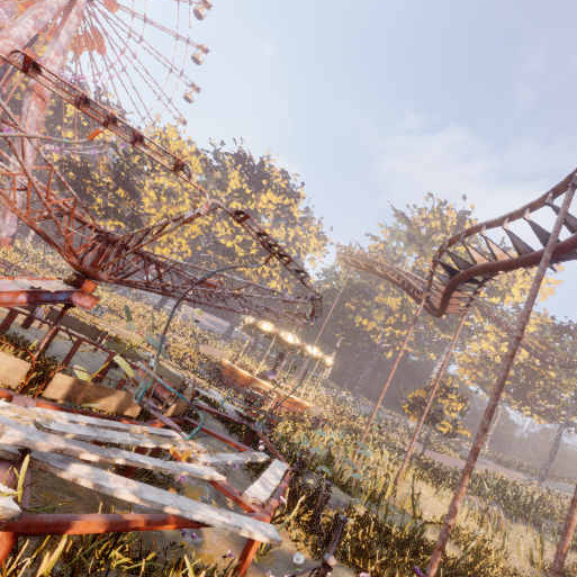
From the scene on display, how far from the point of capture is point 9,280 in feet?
22.2

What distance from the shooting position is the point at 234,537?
650 cm

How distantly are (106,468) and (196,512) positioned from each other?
3.51 metres

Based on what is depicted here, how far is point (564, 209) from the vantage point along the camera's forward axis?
809 centimetres

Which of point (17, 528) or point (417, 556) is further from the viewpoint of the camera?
point (417, 556)

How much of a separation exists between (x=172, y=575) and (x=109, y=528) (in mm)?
1070

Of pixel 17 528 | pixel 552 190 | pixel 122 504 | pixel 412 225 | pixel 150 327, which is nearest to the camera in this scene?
pixel 17 528

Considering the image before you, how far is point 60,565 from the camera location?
10.3 ft

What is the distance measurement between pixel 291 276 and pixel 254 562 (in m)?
73.2

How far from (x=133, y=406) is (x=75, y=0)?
158 ft

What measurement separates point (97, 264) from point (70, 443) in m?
5.43

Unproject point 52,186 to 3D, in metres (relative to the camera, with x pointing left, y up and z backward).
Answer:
(39.37, 17.04, -62.99)

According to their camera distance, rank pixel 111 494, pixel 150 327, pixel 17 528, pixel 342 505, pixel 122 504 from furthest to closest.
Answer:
pixel 150 327 → pixel 342 505 → pixel 122 504 → pixel 111 494 → pixel 17 528

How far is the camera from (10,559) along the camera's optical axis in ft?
8.98

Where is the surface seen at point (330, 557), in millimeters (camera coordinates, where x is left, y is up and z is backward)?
(-522, -3305, -4306)

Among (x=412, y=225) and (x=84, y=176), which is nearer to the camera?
(x=84, y=176)

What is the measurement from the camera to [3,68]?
3873 centimetres

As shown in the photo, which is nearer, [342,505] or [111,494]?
[111,494]

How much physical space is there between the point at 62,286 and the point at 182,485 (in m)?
4.70

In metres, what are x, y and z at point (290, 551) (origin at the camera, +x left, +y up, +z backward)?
(-0.06, -5.17, -6.92)

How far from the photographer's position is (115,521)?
3.20 metres

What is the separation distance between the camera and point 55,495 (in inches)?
166

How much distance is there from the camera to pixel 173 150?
3790 cm
